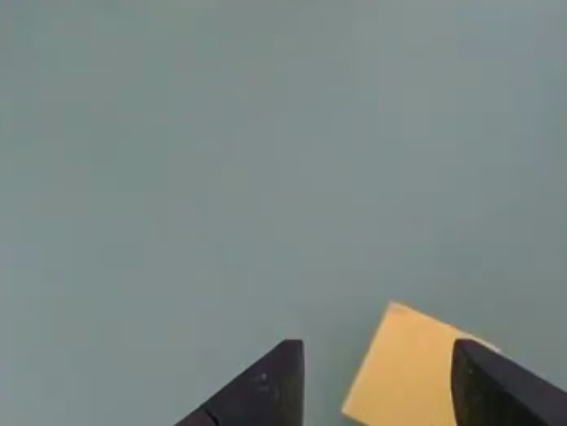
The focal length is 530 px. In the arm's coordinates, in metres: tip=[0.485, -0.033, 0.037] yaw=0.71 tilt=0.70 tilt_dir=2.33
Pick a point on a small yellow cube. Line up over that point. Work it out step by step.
Small yellow cube: pixel (411, 382)
Going straight down, the gripper lands at: (376, 383)
Offset right in the picture ≈ 0.008 m
Offset up in the picture ≈ 0.000 m
Picture right, in the arm's axes = (cos(yaw), sin(yaw)) = (cos(0.71), sin(0.71)) = (0.758, 0.652)
Picture up, in the arm's axes = (-sin(yaw), cos(yaw)) = (-0.652, 0.758)
Move = offset right * picture right + offset up * picture up = 0.008 * (0.758, 0.652) + 0.000 * (-0.652, 0.758) = (0.006, 0.005) m
New position = tip + move = (0.485, -0.033) + (0.006, 0.005) = (0.491, -0.028) m
Distance to move = sqrt(0.006^2 + 0.005^2) = 0.008 m
Already lined up (within 0.02 m)? 0.008 < 0.02, so yes
